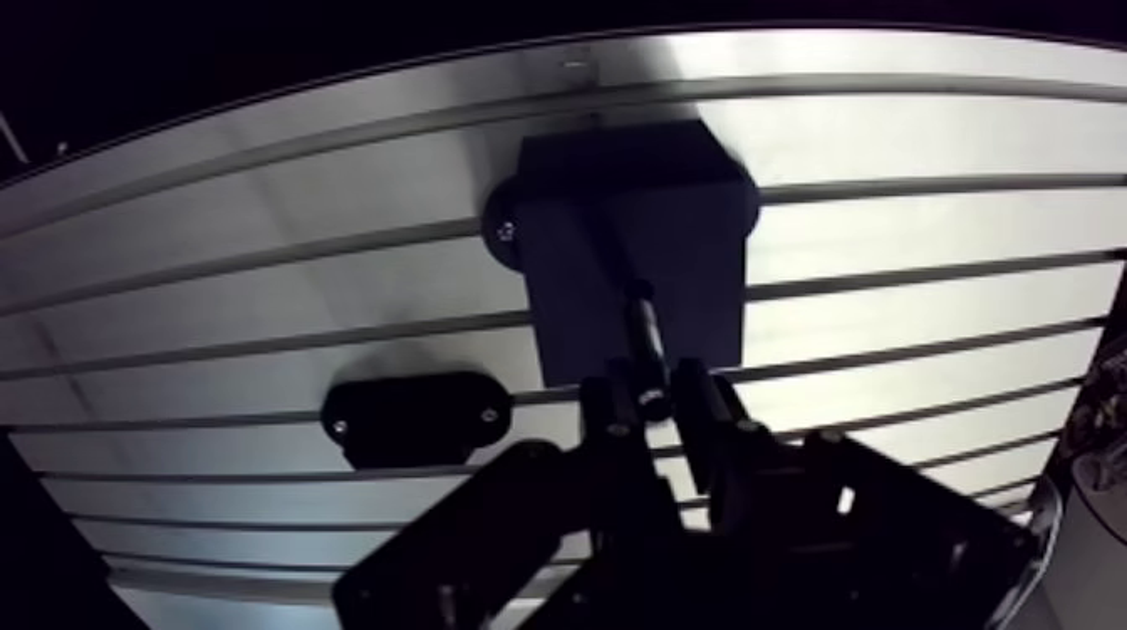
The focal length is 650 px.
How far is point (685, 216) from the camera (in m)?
0.198
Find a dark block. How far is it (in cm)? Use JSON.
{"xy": [629, 218], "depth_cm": 19.8}
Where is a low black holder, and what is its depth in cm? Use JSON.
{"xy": [415, 419], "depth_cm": 32.2}
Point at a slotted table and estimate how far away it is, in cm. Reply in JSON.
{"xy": [940, 235], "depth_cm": 27.2}
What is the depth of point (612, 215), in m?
0.198
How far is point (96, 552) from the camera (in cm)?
45.2
